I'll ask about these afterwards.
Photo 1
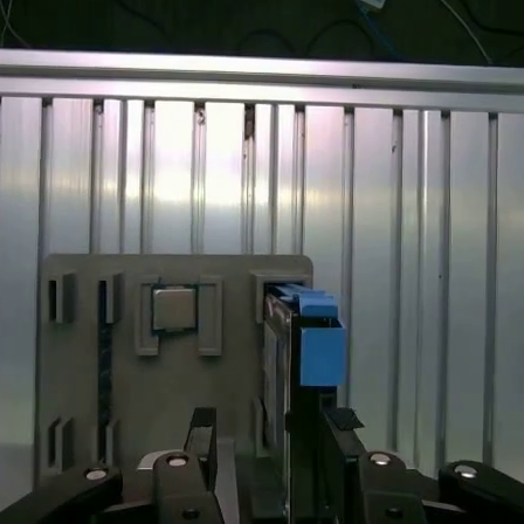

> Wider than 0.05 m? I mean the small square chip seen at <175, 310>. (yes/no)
No
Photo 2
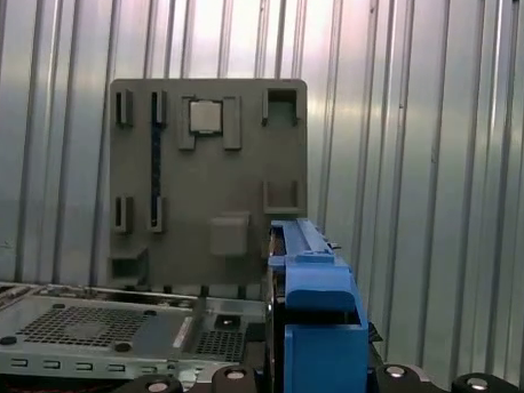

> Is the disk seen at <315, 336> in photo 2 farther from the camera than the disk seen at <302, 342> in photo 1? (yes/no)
No
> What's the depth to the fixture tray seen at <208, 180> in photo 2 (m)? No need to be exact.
0.48
